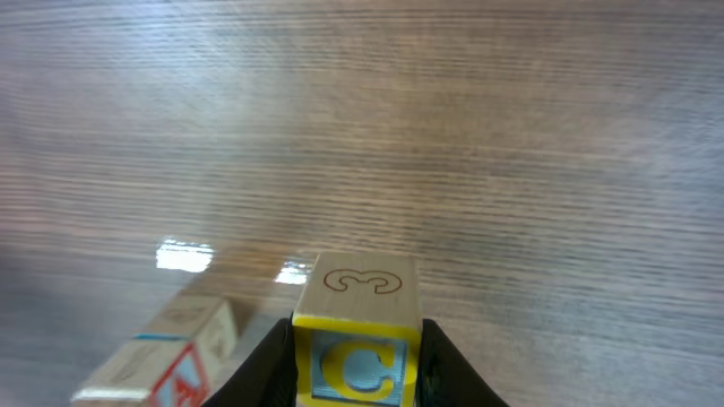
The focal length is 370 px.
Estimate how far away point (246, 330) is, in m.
0.188
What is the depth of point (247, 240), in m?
0.168
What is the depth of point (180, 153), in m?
0.157
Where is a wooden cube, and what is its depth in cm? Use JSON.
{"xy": [358, 318], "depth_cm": 8.5}
